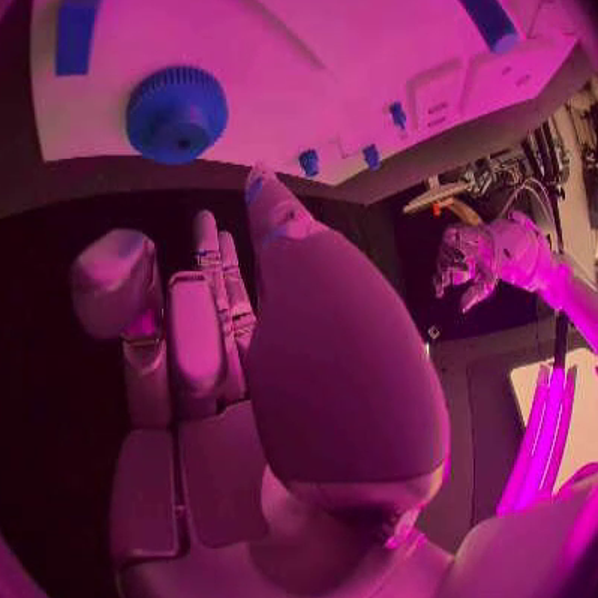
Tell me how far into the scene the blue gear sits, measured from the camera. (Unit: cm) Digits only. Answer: 7.1
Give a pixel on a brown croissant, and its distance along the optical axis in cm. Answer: not in frame
